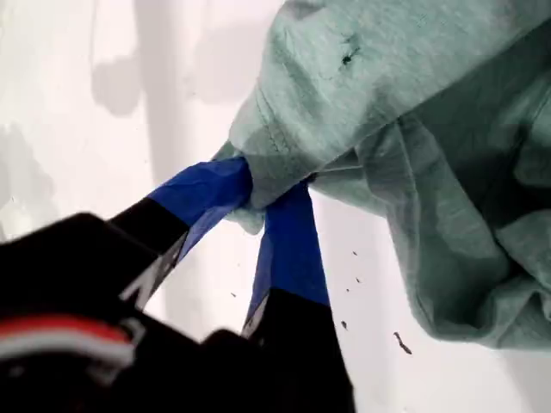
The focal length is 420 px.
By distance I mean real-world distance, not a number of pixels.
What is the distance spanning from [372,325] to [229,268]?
4.61 inches

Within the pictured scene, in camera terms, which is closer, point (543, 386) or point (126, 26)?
point (543, 386)

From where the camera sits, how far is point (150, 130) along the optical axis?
0.364 m

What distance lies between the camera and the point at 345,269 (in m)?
0.258

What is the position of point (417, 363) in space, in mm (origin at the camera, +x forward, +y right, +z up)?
(236, 80, -87)

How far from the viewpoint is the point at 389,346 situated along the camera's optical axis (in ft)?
0.805

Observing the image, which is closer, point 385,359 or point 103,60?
point 385,359

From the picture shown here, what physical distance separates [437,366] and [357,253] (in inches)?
2.88

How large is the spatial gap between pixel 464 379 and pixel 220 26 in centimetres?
26.3

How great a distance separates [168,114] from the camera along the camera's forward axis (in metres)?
0.346

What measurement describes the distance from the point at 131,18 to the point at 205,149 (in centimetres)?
12.9

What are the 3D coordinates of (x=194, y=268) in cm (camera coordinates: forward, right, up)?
(34.9, -6.5, -5.1)

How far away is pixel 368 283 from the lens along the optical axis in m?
0.248

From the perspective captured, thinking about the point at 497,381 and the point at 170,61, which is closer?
the point at 497,381

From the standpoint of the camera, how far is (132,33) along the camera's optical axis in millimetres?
350

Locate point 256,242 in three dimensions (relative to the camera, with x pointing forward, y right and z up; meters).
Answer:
(0.295, -0.012, -0.025)

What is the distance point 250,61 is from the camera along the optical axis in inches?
11.12

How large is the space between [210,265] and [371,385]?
146mm

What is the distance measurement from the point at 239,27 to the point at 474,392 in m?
0.257

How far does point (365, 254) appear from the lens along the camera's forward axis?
9.73 inches

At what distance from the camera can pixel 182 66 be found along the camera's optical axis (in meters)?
0.324
